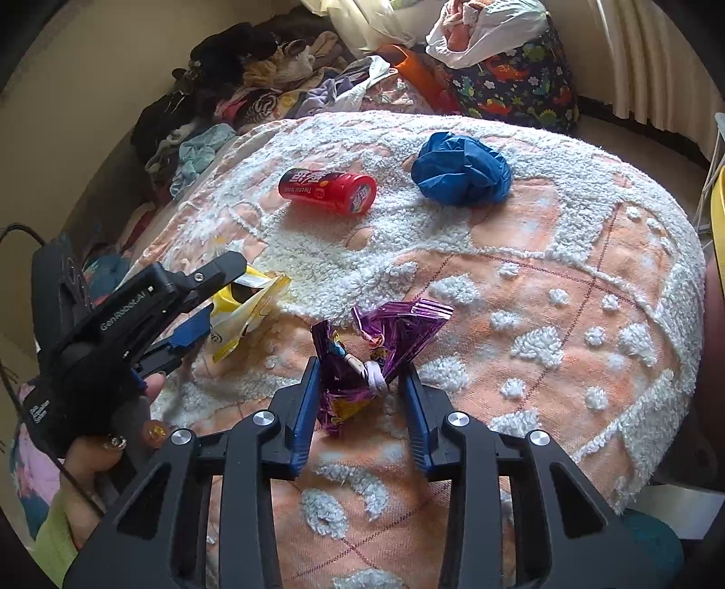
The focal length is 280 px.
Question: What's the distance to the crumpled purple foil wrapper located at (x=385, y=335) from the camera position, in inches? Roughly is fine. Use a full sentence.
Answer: Relative to the camera, the crumpled purple foil wrapper located at (x=385, y=335) sits at a depth of 5 in.

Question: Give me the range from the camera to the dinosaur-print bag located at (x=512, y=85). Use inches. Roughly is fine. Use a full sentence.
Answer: Seen from the camera, the dinosaur-print bag located at (x=512, y=85) lies at a depth of 23 in.

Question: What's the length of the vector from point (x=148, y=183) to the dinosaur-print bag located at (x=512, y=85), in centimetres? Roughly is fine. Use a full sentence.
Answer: The actual distance between point (x=148, y=183) and the dinosaur-print bag located at (x=512, y=85) is close to 197 cm.

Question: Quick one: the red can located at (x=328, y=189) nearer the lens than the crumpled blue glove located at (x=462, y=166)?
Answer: no

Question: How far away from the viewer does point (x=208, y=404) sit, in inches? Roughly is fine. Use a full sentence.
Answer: In camera coordinates, point (x=208, y=404) has a depth of 7 in.

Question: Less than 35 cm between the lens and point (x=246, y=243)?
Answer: yes

